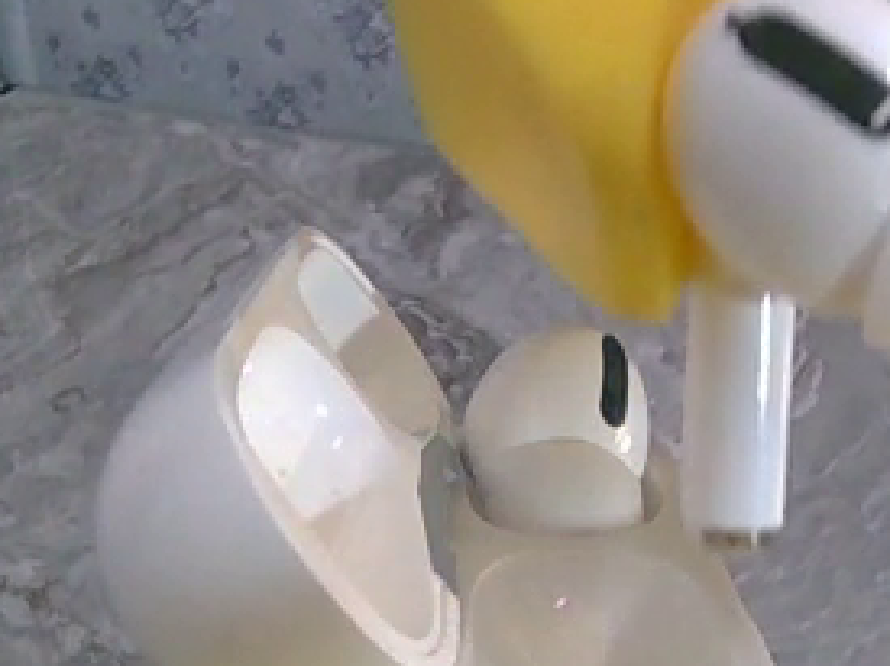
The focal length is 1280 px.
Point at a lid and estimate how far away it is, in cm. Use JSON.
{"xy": [273, 493], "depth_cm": 6.0}
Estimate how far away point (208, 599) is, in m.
0.06
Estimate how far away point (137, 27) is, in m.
0.74
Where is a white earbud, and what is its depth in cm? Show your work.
Position in the image: (561, 412)
Edges: (464, 429), (648, 429)
Span in the image = 648 - 464 = 184 px
True span ≈ 1.4 cm
Distance = focal length × true span / span in the image = 1280 × 1.4 / 184 = 9.7 cm
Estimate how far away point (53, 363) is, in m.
0.47
